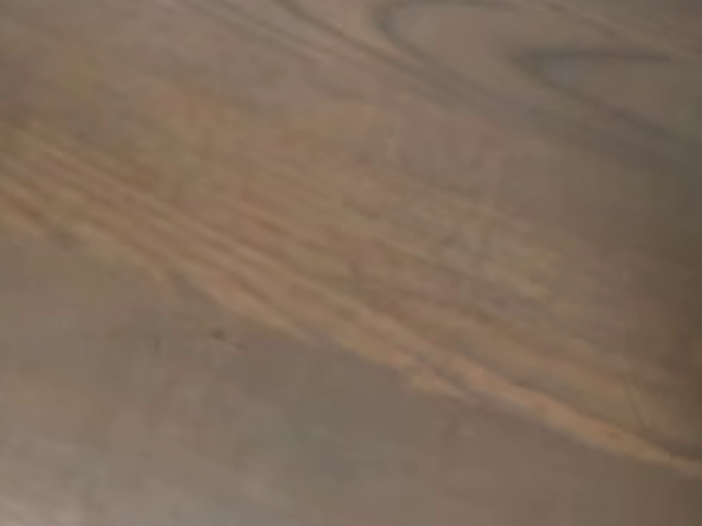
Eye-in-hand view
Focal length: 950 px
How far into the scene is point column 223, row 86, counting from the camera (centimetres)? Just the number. 65.5
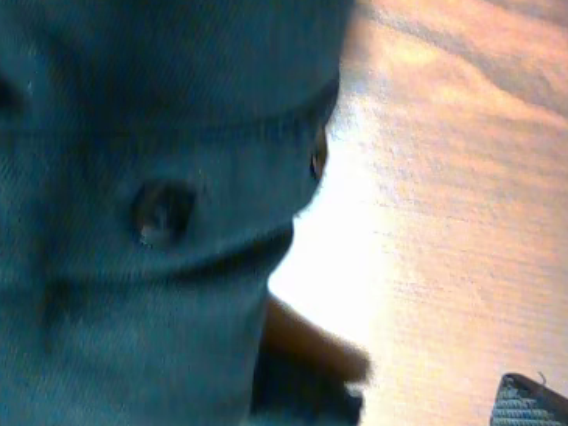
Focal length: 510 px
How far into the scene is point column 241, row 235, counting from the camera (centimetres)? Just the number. 14.6
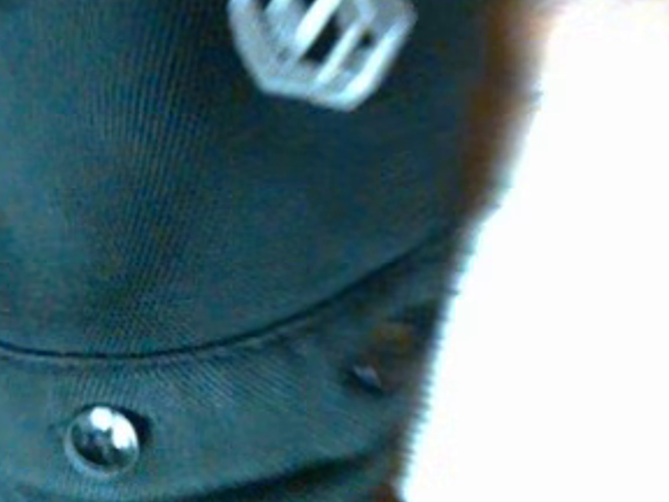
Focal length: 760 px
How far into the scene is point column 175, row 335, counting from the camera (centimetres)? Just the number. 11.9
